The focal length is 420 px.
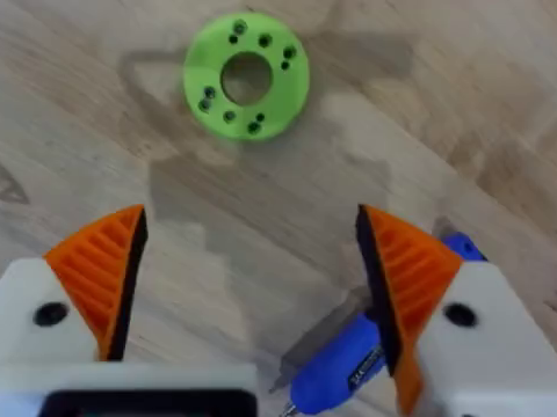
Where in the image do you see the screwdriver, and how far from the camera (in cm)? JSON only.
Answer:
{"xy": [345, 365], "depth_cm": 35.4}

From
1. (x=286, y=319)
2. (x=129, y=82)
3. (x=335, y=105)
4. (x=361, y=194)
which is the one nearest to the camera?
(x=129, y=82)

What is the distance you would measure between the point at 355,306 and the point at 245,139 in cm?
17.9

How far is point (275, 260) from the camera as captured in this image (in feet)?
1.182

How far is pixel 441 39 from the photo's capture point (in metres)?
0.322

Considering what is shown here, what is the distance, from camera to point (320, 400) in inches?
14.18

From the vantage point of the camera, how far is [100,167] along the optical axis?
0.316 metres

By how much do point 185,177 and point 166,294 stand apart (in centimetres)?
10.4

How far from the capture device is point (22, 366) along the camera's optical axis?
0.474ft

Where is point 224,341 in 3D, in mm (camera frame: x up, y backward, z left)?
(-119, -379, 48)

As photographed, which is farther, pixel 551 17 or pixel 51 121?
pixel 551 17

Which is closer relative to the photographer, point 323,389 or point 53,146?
point 53,146

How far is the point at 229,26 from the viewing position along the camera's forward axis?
0.281m

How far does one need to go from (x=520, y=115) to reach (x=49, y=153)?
1.205ft

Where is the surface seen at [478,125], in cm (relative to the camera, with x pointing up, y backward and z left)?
(6.6, -34.7, -15.8)

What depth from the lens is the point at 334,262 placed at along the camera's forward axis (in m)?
0.368

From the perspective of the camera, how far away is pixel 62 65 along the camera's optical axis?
0.954ft

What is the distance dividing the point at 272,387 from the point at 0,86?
33.9 centimetres
